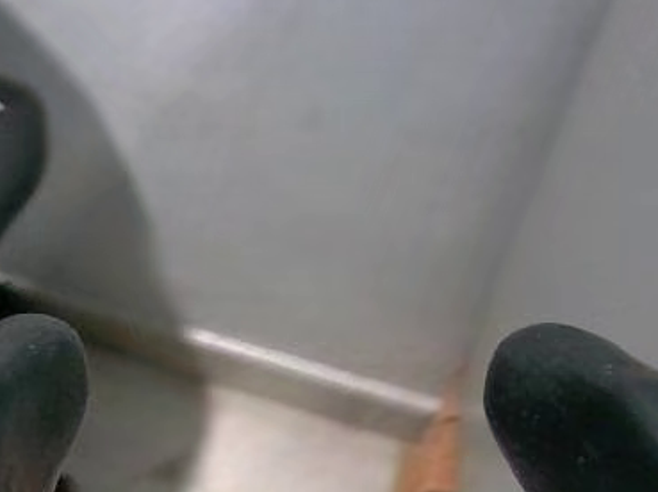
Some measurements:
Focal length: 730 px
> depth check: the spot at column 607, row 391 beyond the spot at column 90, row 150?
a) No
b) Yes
a
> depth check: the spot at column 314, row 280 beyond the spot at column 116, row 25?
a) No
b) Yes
b
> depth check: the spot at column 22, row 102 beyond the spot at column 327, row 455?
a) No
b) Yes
a
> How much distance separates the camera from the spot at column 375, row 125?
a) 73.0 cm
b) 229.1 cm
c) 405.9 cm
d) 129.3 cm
a
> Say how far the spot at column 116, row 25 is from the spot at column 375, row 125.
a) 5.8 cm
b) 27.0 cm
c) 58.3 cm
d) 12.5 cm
b
